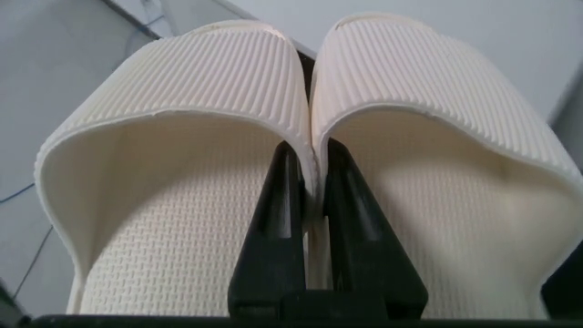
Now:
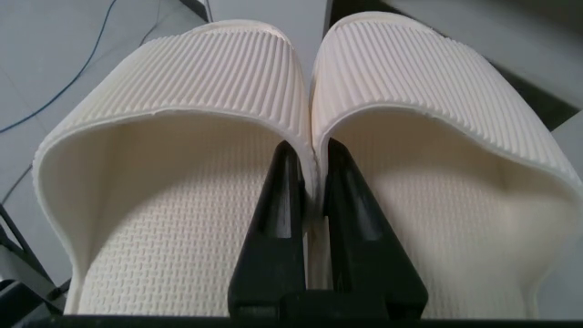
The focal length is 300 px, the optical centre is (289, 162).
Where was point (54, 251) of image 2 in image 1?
hidden
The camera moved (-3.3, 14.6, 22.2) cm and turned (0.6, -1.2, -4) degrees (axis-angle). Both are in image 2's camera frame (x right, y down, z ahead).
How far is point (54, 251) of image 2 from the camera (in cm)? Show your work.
Match in image 1: hidden, so can't triangulate
Estimated depth ≈ 83.0 cm
